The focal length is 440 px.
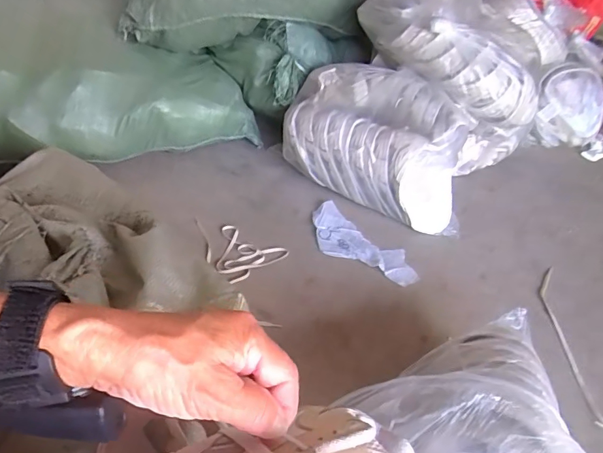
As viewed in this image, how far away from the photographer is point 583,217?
1.090 metres

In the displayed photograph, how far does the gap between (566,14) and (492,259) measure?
71.9cm

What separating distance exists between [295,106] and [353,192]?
0.278 meters

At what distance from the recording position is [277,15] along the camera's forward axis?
1176 millimetres

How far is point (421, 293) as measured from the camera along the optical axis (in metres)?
0.882

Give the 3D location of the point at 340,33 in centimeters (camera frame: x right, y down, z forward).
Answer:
(11.1, -55.6, 126.8)

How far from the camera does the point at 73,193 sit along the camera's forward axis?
784 millimetres

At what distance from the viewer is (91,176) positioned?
0.807 metres

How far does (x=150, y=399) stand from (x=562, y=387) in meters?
0.751

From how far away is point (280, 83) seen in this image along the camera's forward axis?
1151 millimetres

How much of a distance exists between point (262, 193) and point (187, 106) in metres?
0.303

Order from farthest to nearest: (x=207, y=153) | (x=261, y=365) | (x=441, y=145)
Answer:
(x=207, y=153) → (x=441, y=145) → (x=261, y=365)

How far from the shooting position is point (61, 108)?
3.513 ft

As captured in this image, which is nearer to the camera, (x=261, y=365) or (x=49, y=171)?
(x=261, y=365)

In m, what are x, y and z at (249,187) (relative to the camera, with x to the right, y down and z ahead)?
(-0.138, -0.103, 1.174)

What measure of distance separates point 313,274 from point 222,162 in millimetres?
481

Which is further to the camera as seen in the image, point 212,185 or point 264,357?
point 212,185

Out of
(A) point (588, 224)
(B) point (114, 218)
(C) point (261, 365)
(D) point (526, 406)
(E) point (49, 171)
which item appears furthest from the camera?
(A) point (588, 224)

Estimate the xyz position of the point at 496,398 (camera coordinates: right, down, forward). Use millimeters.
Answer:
(230, 202, 514)

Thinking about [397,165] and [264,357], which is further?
[397,165]

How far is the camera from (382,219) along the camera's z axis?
1066 millimetres

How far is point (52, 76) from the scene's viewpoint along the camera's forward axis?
108.0 centimetres

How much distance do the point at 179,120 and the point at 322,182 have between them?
40.9 centimetres
